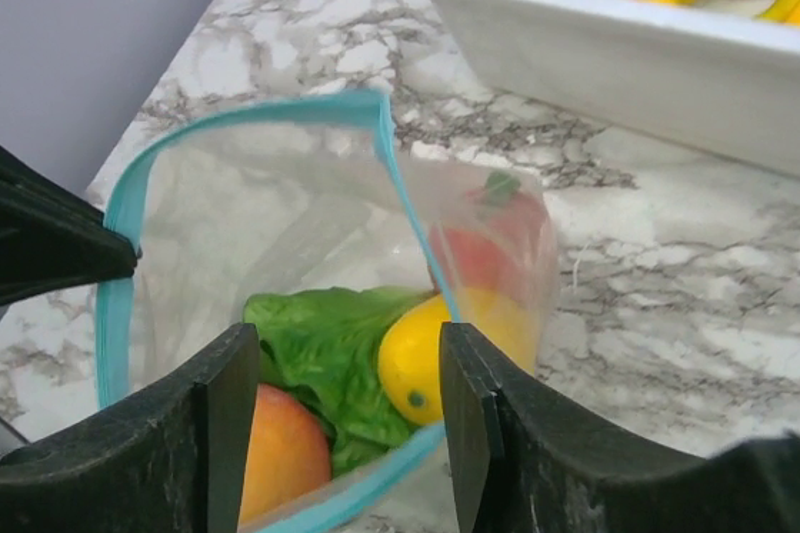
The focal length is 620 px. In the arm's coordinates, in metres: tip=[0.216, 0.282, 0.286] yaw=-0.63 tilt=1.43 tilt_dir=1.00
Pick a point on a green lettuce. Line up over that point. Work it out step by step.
Green lettuce: pixel (330, 360)
Where the gripper would land: (547, 505)
Error right in the picture ≈ -0.061 m
Error up in the picture ≈ 0.041 m
Picture right, in the arm's axes = (cos(yaw), sin(yaw)) = (cos(-0.63), sin(-0.63)) = (0.808, -0.589)
Picture up, in the arm's axes = (-sin(yaw), cos(yaw)) = (0.589, 0.808)
Move = error right × picture right + error up × picture up = -0.061 × (0.808, -0.589) + 0.041 × (0.589, 0.808) = (-0.025, 0.069) m
New position = tip + move = (0.216, 0.282) + (-0.025, 0.069) = (0.191, 0.351) m
Length of the move = √((-0.025)² + 0.069²) = 0.073 m
Lined up before the move (within 0.02 m)? 0.073 ≥ 0.02, so no
